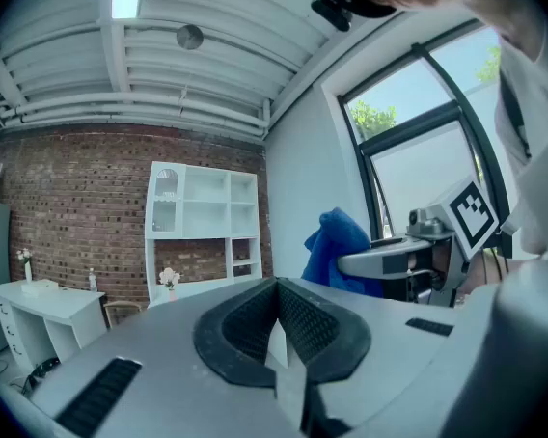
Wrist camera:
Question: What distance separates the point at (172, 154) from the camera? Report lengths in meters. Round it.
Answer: 1.3 metres

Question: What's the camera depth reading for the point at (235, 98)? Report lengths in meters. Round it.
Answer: 1.4 metres

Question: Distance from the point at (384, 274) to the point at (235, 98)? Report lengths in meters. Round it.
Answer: 2.1 metres

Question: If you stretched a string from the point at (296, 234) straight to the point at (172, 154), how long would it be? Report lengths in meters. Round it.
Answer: 1.6 metres

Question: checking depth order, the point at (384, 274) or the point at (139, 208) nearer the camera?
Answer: the point at (384, 274)

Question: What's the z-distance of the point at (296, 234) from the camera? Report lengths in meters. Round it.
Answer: 1.5 metres

